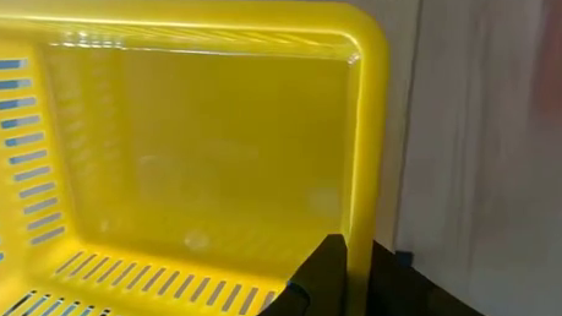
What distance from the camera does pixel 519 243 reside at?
25.0 centimetres

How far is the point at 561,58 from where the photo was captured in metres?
0.24

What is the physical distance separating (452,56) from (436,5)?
3.9cm

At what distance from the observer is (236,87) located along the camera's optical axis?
16.2 cm

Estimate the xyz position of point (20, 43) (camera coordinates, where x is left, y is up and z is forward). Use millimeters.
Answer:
(107, 47, 178)

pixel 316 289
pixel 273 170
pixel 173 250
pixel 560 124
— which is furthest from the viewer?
pixel 560 124

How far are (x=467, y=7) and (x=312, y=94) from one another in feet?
0.60

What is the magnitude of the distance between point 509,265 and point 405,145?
109 mm

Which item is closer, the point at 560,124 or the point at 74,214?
the point at 74,214

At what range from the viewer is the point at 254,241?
172mm

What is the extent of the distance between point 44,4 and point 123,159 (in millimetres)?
91

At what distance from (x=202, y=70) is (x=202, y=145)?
0.03 meters

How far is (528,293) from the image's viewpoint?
246 mm

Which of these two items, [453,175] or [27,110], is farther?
[453,175]

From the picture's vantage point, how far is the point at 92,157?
0.19m

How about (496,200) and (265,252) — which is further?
(496,200)

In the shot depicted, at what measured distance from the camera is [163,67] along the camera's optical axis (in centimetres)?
17.2

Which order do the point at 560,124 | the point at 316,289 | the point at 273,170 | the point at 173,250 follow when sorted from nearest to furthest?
the point at 316,289 → the point at 273,170 → the point at 173,250 → the point at 560,124

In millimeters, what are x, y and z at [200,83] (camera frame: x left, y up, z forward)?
(32, 30, 168)

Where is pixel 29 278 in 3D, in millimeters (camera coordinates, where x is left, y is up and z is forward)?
(109, -53, 180)

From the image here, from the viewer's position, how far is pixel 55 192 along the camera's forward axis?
7.58 inches

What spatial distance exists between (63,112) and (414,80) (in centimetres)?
21.7

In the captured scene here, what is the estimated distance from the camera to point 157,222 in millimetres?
187
